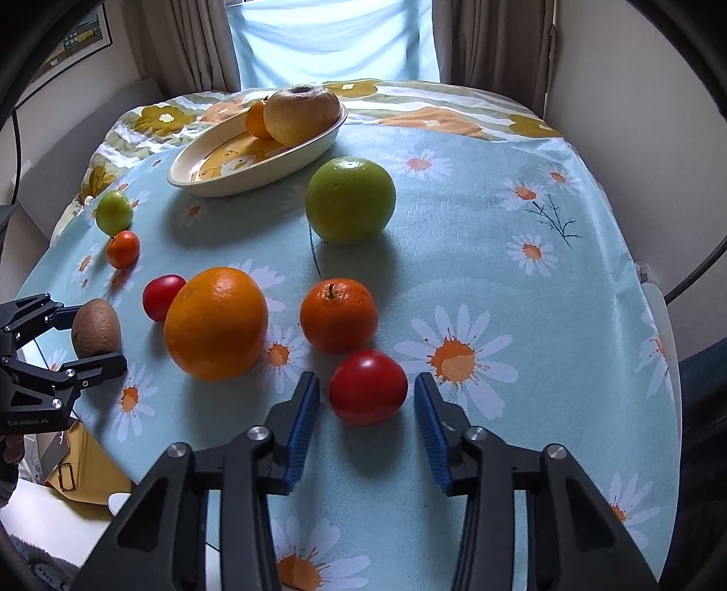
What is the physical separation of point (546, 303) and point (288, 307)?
0.153 m

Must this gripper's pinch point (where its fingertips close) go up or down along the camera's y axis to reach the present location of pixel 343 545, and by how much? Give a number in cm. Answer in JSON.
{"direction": "down", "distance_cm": 6.5}

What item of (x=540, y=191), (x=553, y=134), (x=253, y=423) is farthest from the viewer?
(x=553, y=134)

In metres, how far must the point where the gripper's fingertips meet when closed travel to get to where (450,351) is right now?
0.045

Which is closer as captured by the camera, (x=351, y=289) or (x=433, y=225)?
(x=351, y=289)

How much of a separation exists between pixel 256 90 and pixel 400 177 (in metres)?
1.235

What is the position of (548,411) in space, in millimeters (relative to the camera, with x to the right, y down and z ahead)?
(92, 51, 111)

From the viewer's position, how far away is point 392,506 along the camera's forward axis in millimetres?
98

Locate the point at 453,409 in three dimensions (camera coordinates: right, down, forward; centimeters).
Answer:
(3.1, 3.5, 9.1)

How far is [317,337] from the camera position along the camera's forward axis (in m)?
0.121

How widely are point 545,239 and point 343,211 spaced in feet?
0.479

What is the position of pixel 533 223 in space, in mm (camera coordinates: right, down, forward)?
(128, -66, 177)

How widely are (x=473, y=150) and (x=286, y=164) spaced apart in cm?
18.4

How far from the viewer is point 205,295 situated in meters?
0.106

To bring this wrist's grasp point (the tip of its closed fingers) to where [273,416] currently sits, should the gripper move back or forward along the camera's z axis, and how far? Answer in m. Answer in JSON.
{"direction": "back", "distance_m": 0.041}

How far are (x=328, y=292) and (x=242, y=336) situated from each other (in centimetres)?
4.1

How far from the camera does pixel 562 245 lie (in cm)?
16.4

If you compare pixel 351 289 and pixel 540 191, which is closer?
pixel 351 289

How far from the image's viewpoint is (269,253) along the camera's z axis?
0.177 m

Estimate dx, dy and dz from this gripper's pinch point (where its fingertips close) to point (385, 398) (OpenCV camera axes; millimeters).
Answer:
(7, -3, -25)

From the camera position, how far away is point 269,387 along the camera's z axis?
0.131 m

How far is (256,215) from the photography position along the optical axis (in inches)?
7.86

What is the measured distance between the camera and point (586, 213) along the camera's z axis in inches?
7.06

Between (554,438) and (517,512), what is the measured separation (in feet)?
0.133

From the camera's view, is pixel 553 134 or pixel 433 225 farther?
pixel 553 134

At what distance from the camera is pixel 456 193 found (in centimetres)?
19.6

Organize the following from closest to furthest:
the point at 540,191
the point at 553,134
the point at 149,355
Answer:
the point at 149,355 < the point at 540,191 < the point at 553,134
